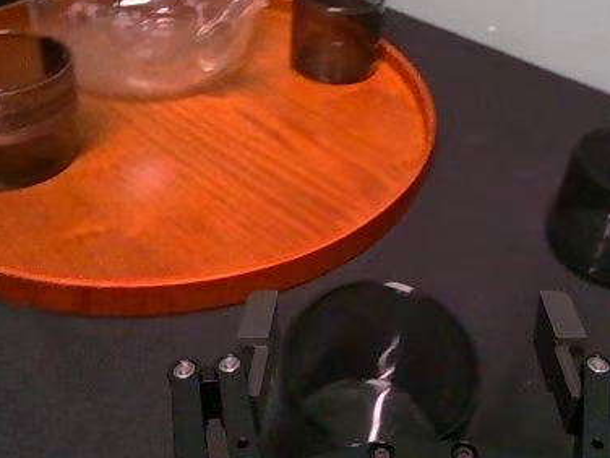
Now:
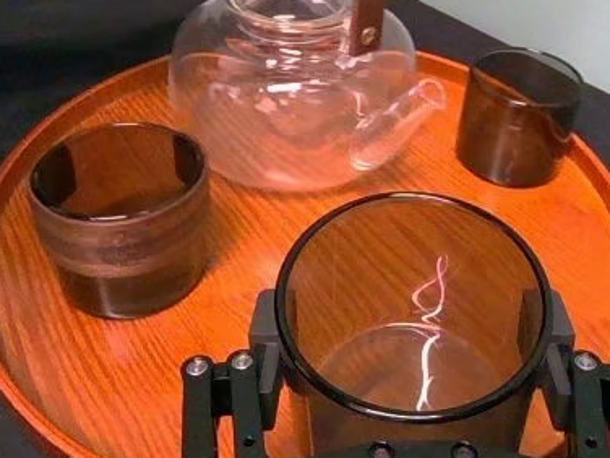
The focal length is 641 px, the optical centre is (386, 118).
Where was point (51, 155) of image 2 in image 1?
out of view
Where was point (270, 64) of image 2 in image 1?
out of view
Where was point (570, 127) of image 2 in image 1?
[379, 34]
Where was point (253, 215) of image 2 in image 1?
[118, 115]
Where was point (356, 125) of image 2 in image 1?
[198, 31]
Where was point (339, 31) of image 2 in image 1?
out of view
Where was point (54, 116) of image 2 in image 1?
out of view
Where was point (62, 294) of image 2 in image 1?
out of view
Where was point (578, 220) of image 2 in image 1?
[388, 103]
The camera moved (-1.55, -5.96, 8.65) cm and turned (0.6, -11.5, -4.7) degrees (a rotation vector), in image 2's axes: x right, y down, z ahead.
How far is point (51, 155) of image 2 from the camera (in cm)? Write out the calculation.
Match in image 1: out of view, so can't triangulate
Depth by eye ≈ 27.2 cm
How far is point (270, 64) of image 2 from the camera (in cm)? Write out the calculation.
Match in image 1: out of view, so can't triangulate
Depth by eye ≈ 31.9 cm
